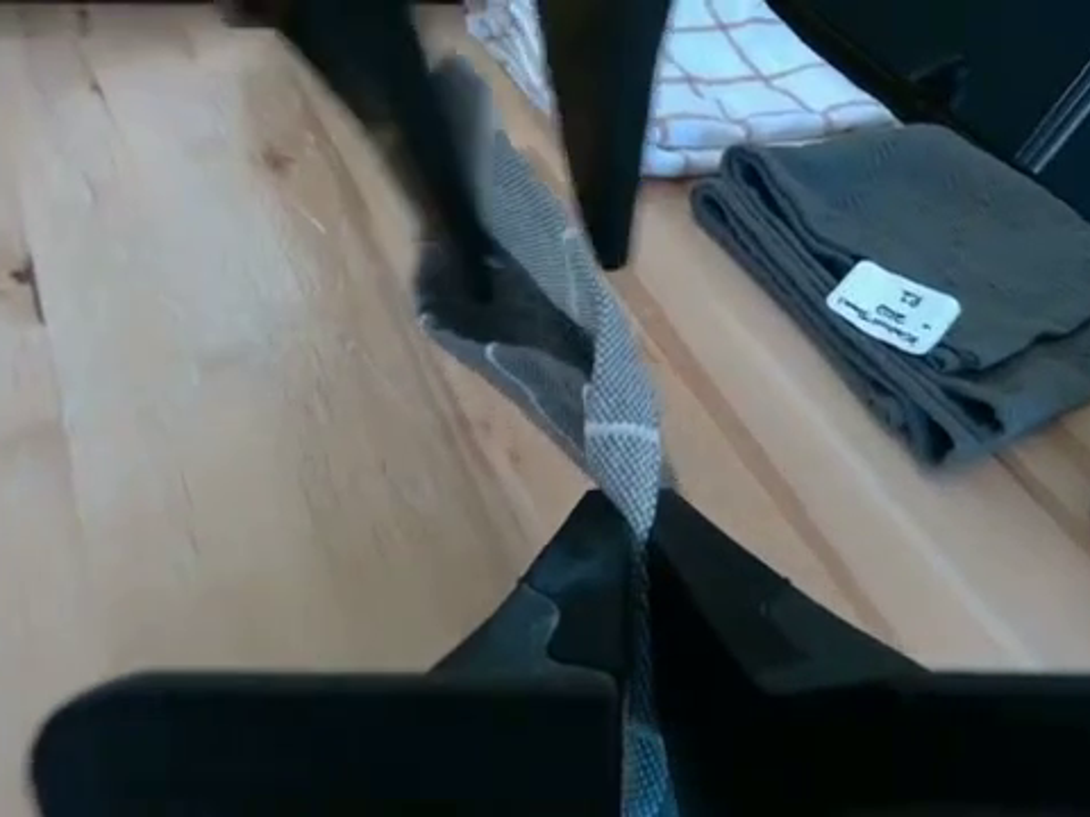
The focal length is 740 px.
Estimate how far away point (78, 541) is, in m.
0.213
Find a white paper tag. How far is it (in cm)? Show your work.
Pixel: (900, 314)
Endpoints: (838, 284), (946, 332)
Span in the image = sqrt((946 - 838)**2 + (332 - 284)**2) = 118 px
True span ~ 5.1 cm
Distance = focal length * true span / span in the image = 740 * 5.1 / 118 = 32.0 cm
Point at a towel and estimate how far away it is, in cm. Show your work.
Pixel: (895, 196)
Endpoints: (838, 138), (1089, 400)
Span in the image = sqrt((1089 - 838)**2 + (400 - 138)**2) = 363 px
True span ~ 19.1 cm
Distance = focal length * true span / span in the image = 740 * 19.1 / 363 = 38.9 cm
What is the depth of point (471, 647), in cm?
6.3
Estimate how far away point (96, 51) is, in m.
0.365
